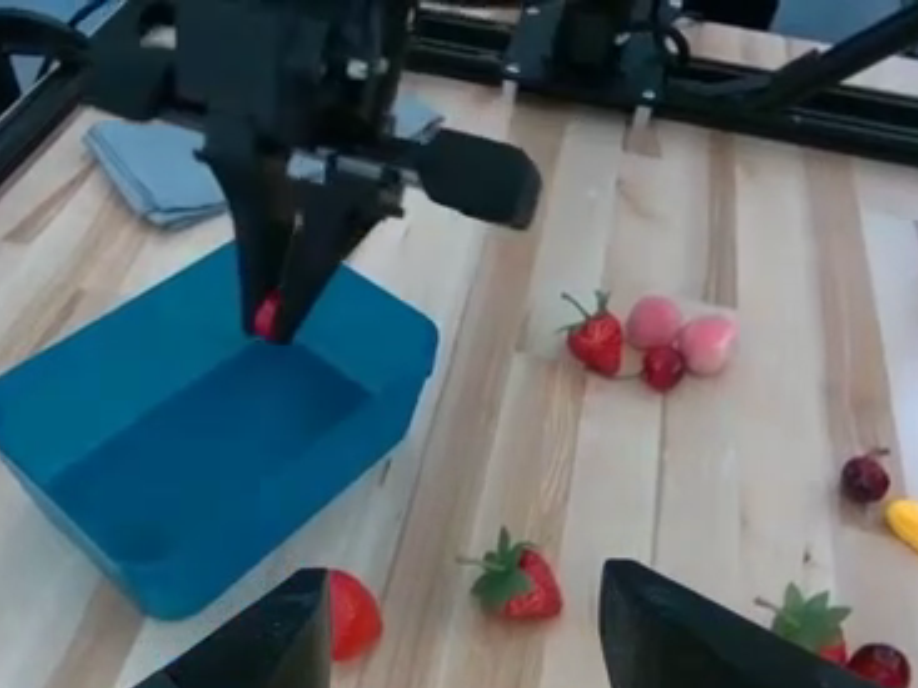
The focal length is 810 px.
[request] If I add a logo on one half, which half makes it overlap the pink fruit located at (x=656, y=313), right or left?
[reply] Right
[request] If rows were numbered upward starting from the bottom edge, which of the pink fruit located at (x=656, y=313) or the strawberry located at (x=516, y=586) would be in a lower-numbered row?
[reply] The strawberry
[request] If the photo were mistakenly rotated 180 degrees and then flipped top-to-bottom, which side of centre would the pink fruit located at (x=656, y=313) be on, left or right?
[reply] Left
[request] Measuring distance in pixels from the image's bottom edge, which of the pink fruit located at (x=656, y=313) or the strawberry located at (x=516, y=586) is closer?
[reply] The strawberry
